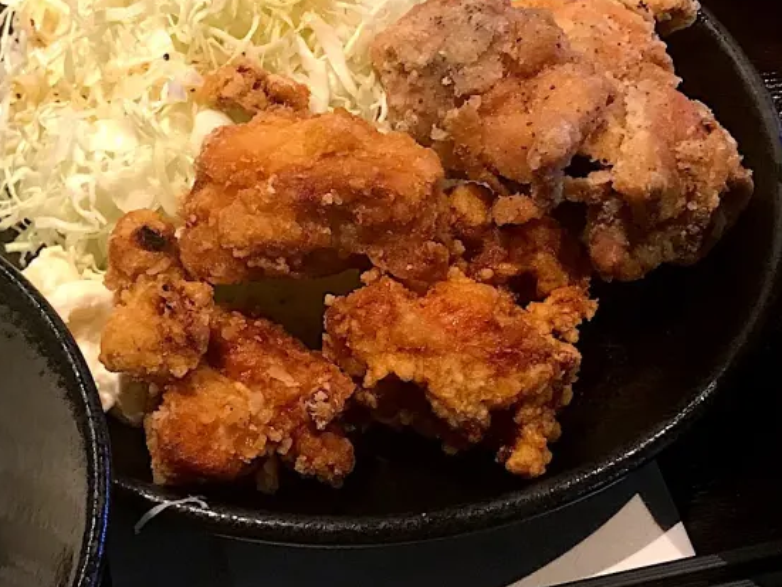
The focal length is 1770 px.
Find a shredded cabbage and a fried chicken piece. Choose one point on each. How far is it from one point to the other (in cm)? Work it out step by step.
Shredded cabbage: at (158, 39), depth ≈ 58.3 cm
Fried chicken piece: at (574, 114), depth ≈ 49.9 cm
Difference across the image ≈ 12.8 cm
Depth difference = 58.3 - 49.9 = 8.4 cm
Straight-line distance = √(difference across the image² + depth difference²) = √(12.8² + 8.4²) = 15.3 cm
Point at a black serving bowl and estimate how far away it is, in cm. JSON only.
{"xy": [629, 326], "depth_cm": 52.5}
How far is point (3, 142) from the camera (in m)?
0.568
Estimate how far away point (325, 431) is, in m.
0.481
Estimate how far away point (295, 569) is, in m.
0.489
